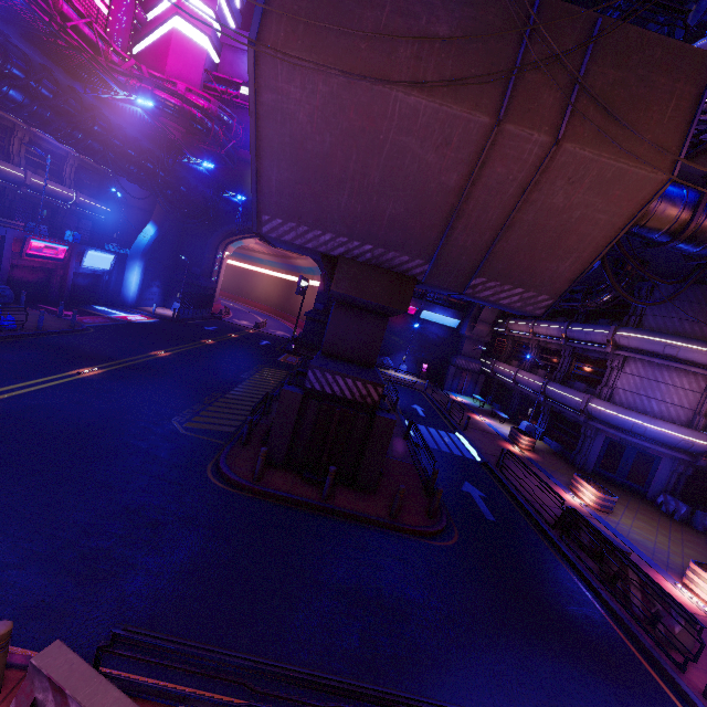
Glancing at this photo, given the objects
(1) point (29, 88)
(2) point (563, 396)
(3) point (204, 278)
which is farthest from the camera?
(3) point (204, 278)

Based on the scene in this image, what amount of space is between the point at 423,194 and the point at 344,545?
9.69 m

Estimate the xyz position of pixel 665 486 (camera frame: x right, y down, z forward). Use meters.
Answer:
(17.68, 7.54, 20.03)

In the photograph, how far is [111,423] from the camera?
12156mm

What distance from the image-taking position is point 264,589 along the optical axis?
24.2 feet

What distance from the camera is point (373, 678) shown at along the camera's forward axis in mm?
6223

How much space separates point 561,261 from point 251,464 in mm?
11542

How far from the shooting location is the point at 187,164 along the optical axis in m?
25.3

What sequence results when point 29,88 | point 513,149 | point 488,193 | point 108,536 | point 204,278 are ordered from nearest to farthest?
point 108,536, point 513,149, point 488,193, point 29,88, point 204,278

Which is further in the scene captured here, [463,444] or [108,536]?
[463,444]

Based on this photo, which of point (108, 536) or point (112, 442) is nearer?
point (108, 536)

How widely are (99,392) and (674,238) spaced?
20.8 meters

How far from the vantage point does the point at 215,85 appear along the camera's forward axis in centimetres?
3797

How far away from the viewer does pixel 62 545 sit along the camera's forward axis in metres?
7.05

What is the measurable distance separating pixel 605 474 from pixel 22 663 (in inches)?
1053

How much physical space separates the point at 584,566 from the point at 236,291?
3062 inches

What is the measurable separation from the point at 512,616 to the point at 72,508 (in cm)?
1067

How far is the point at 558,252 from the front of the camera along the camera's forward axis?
10172 mm

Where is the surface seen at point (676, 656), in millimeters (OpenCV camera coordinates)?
(7877, 7392, 8617)

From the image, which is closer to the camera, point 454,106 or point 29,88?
point 454,106

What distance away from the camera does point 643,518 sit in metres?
17.3

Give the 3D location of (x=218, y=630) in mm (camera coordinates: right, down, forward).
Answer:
(-2403, 4914, 6277)

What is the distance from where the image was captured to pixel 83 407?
12742 millimetres
